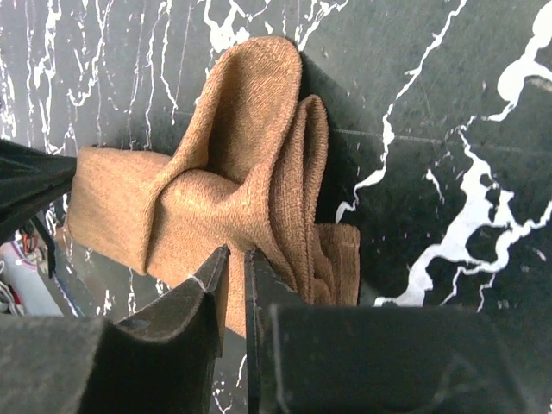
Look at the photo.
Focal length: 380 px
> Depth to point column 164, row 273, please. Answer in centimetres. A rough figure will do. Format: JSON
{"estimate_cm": 22}
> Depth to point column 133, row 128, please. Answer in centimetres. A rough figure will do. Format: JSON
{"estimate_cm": 24}
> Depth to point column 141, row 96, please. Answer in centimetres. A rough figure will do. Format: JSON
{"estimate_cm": 22}
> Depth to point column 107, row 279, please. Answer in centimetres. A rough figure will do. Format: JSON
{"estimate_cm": 34}
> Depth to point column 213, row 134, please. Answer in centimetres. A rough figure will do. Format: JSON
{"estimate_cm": 16}
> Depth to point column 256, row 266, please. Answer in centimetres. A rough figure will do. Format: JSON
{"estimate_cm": 12}
